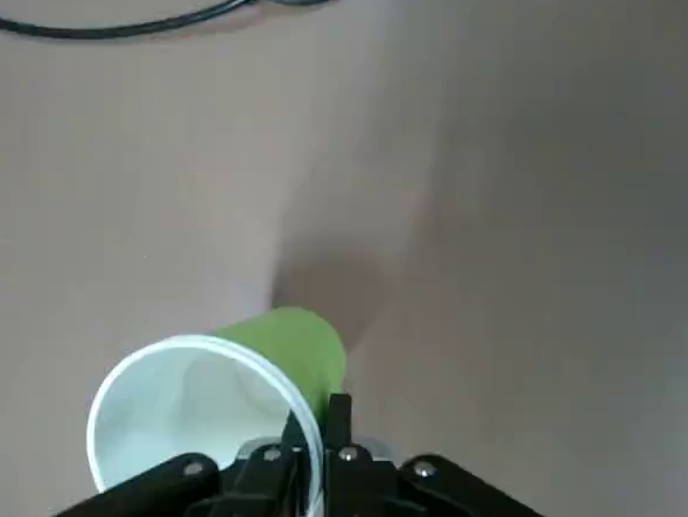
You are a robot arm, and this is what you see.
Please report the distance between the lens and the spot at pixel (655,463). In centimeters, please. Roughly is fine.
24 cm
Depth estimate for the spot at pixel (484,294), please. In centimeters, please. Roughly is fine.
24 cm
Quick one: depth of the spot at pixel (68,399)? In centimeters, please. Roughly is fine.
27 cm
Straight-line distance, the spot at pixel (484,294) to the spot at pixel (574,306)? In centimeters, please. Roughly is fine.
5 cm
